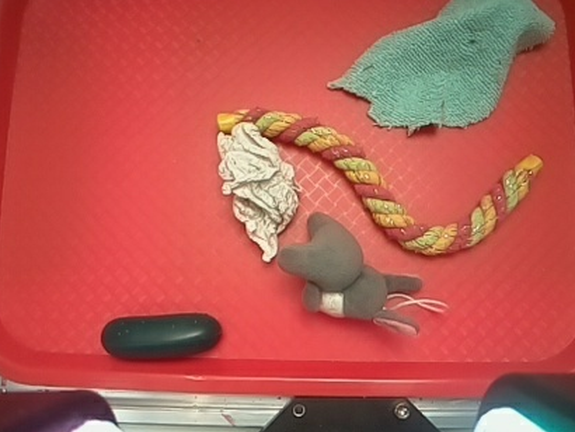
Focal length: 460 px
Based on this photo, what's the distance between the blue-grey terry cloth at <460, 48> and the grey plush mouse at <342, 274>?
~16.0 cm
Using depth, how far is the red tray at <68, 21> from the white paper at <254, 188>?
~18.3 cm
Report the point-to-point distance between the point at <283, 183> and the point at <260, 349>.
~10.1 cm
